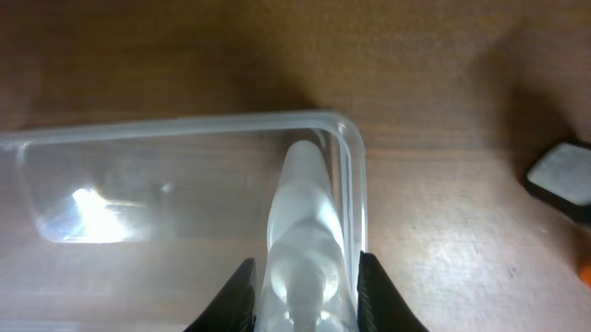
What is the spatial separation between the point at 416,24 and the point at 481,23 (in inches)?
1.79

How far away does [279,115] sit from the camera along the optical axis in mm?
244

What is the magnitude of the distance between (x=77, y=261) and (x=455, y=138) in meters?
0.380

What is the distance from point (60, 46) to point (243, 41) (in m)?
0.154

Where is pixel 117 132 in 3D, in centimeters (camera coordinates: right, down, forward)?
(-15.3, -2.9, 26.1)

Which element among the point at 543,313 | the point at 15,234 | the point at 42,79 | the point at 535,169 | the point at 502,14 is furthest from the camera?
the point at 15,234

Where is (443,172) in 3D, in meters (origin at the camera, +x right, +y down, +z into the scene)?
(0.125, 0.007, 0.246)

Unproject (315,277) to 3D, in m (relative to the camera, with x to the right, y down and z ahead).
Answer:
(0.006, 0.030, 0.080)

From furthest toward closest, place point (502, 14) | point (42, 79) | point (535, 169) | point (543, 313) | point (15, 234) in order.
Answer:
point (15, 234)
point (543, 313)
point (42, 79)
point (535, 169)
point (502, 14)

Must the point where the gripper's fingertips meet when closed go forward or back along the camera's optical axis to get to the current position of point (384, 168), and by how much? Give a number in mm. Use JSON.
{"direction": "forward", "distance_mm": 155}

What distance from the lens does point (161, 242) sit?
290mm

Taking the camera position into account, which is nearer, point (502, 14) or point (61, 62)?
point (502, 14)

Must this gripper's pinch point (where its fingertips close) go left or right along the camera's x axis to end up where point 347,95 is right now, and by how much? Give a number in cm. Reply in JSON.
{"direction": "right", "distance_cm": 4.3}

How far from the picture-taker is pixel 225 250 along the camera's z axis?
0.938 feet

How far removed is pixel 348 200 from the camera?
25.9 cm

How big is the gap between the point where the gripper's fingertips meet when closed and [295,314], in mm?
21

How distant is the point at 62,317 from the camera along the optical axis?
0.332 metres

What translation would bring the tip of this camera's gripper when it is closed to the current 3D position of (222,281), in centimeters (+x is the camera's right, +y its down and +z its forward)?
(-7.0, 8.2, 20.3)

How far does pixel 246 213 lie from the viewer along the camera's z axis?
10.70 inches

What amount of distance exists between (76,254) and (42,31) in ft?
0.691

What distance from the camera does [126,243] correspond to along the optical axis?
0.966 feet

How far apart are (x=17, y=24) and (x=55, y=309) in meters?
0.291

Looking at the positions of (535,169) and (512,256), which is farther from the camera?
(512,256)

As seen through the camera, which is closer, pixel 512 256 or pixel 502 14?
pixel 502 14

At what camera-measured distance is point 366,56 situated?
0.226 m

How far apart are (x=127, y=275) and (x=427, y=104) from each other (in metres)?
0.326

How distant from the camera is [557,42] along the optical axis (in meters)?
0.213
